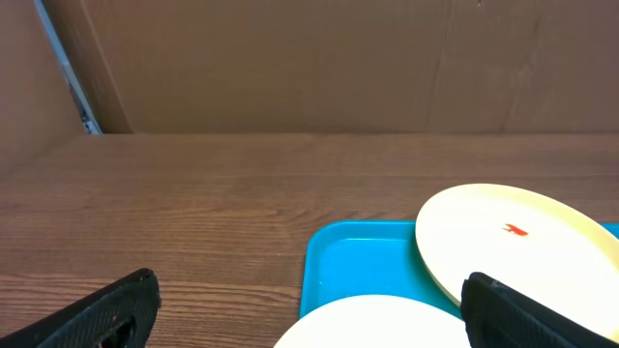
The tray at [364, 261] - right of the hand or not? Yes
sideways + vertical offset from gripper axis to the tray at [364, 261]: Right by 2.1 inches, down by 5.8 inches
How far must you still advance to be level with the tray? 7.0 inches
